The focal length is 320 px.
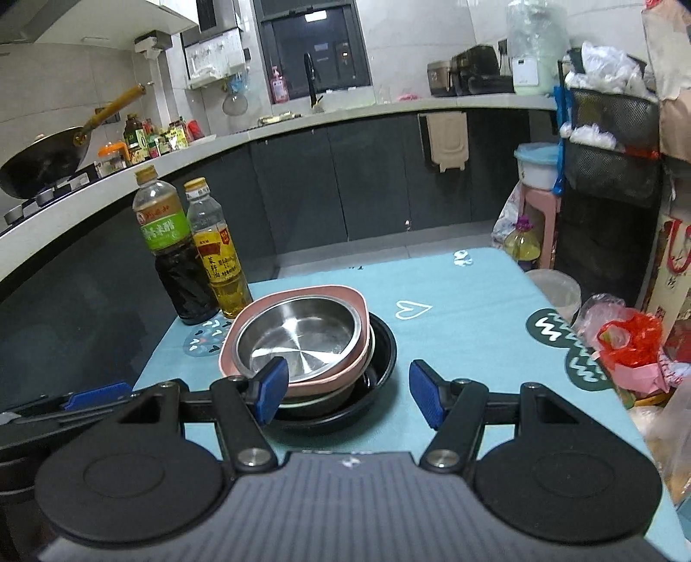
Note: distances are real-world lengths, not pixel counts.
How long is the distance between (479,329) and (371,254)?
1.35 m

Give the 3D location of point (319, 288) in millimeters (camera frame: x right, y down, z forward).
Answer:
(-31, 1, 353)

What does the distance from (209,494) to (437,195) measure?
5.482 feet

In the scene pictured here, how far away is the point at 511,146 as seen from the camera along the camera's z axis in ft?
4.60

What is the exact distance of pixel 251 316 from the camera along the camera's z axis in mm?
335

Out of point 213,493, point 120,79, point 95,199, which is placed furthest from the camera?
point 120,79

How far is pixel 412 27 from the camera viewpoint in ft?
5.05

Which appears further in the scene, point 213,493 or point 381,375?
point 381,375

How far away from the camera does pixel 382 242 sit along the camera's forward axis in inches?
66.75

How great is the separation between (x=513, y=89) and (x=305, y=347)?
1.31 meters

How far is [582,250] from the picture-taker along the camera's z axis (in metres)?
0.85

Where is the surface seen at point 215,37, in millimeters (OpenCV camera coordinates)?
(-802, -1503, 1378)

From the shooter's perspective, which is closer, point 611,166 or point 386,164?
point 611,166

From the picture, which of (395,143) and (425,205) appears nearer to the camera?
(395,143)

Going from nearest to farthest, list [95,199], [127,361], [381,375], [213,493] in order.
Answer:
[213,493]
[381,375]
[95,199]
[127,361]

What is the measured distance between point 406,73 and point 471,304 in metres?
1.89

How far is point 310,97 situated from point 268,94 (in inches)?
10.93

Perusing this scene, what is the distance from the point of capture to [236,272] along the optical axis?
1.517 feet

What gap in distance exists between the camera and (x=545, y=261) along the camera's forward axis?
41.36 inches

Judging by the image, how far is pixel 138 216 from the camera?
1.270 feet

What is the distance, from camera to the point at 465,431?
0.215 ft

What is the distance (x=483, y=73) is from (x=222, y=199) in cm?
133.3

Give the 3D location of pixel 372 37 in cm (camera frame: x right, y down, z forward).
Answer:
(15.4, -158.4, 158.9)
